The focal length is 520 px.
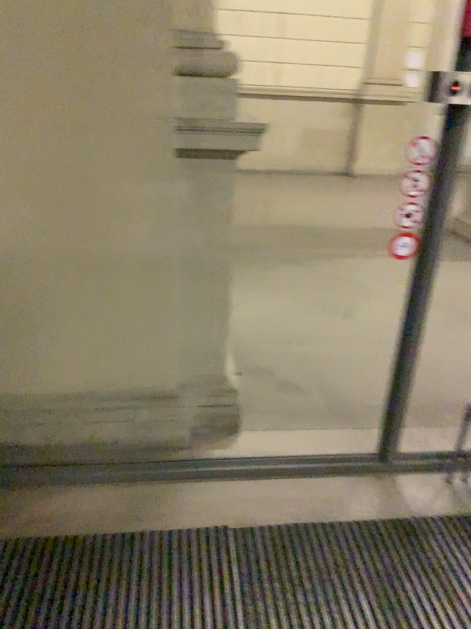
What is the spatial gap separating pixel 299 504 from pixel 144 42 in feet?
5.60

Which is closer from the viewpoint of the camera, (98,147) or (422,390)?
(98,147)

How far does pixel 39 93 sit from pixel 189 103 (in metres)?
0.49

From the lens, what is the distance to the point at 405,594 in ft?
5.35

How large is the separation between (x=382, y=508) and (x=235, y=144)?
146 cm

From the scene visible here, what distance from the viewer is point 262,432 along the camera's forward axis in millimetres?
2367

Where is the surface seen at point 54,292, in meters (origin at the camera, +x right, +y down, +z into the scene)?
(-0.69, -0.06, 1.99)

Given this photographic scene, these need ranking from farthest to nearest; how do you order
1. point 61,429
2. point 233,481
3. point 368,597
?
1. point 61,429
2. point 233,481
3. point 368,597

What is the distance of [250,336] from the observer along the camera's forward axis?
326 cm

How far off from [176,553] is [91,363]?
2.67ft

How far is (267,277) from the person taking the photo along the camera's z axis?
425 cm

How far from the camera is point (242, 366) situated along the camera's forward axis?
294 centimetres

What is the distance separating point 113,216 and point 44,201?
0.79ft

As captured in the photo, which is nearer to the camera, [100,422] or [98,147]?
[98,147]

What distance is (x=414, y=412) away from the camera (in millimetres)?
2570

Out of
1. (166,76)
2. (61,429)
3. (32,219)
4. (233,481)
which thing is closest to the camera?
(166,76)

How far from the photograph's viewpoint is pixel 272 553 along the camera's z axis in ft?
5.74

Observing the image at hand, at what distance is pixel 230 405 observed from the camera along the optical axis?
2.36 m

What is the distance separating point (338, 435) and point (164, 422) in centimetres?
80

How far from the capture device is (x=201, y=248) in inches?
81.1

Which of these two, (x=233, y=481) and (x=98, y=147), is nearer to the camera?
(x=98, y=147)

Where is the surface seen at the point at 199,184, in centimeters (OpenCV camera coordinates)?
(-13, -46, 195)

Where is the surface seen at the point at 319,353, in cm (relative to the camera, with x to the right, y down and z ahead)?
(50, 27, 309)
